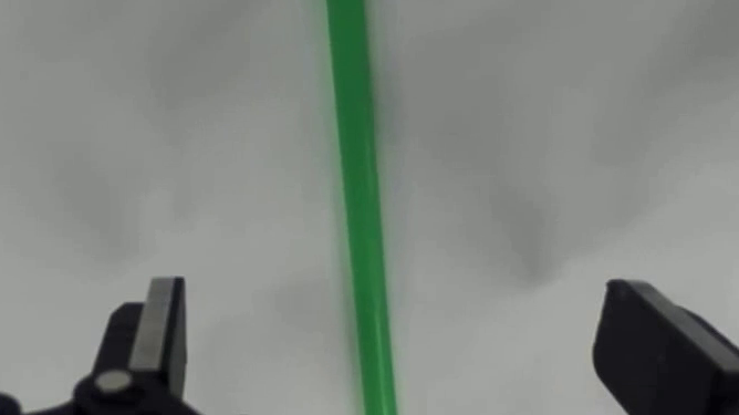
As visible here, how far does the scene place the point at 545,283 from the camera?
7.07 inches

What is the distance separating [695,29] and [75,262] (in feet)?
0.463

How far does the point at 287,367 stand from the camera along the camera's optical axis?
179 mm

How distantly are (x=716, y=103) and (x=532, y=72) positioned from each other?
0.126 ft

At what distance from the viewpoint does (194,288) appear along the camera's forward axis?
0.171m

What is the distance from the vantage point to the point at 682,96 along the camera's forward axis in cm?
17.1

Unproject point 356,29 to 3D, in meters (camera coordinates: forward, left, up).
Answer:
(0.159, 0.003, 0.037)

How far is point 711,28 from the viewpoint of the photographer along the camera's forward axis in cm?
16.8

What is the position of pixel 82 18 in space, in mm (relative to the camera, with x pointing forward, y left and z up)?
(153, 61, 40)

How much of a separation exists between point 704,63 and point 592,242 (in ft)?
0.140

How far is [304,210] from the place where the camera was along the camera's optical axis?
0.555ft

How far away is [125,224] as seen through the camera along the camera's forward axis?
16.6 cm

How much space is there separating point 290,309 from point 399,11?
7.0 centimetres

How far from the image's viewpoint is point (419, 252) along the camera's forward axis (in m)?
0.175
